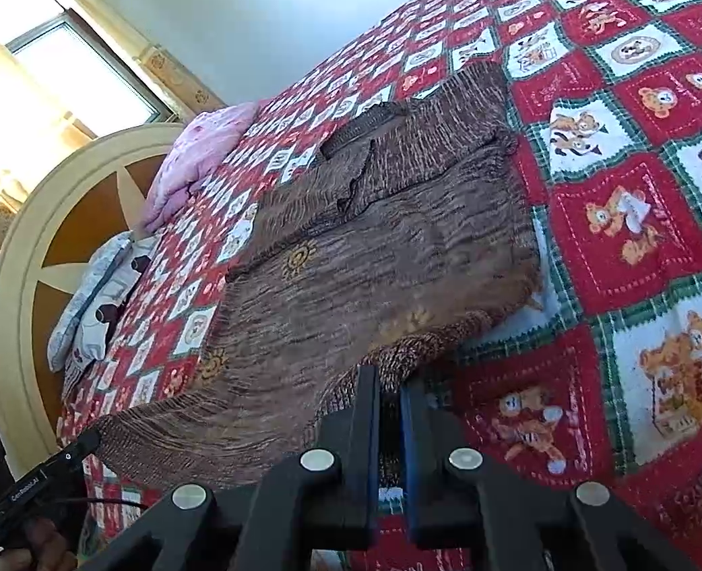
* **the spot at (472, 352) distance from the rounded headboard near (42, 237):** 1.62m
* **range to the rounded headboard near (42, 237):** 1.25m
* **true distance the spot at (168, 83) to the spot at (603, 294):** 2.28m
